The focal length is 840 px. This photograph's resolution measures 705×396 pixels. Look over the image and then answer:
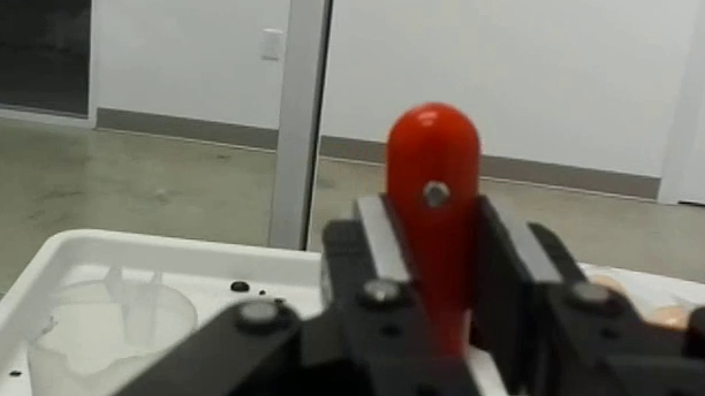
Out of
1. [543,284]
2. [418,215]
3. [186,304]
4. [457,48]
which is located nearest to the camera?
[543,284]

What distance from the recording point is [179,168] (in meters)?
2.874

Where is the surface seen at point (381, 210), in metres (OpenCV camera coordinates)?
(0.005, 0.002, 0.160)

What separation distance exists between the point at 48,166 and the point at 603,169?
1.954 metres

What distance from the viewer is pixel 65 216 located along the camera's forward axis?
7.769 feet

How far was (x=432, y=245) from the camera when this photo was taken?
0.542ft

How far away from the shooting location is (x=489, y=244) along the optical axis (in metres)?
0.164

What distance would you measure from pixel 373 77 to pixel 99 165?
1.033m

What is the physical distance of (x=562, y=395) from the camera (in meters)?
0.130

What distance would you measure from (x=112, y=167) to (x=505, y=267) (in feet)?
9.131

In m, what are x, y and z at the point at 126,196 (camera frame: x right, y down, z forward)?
(-0.704, -0.006, 2.572)

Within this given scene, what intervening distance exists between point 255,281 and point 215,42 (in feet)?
8.168

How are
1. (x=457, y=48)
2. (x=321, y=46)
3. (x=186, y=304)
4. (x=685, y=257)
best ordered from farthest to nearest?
(x=457, y=48)
(x=685, y=257)
(x=321, y=46)
(x=186, y=304)

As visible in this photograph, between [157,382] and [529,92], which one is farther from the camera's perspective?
[529,92]

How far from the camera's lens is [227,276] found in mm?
620

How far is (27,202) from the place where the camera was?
244.7cm

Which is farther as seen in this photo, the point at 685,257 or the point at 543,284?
the point at 685,257

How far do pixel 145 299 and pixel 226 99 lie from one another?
8.813ft

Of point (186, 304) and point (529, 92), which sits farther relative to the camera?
point (529, 92)

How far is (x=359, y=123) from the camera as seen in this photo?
3.152 meters

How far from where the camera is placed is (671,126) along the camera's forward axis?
3.071 m

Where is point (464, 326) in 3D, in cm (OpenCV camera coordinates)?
(2.2, 2.5, 17.2)

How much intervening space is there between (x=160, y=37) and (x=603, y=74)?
5.166ft
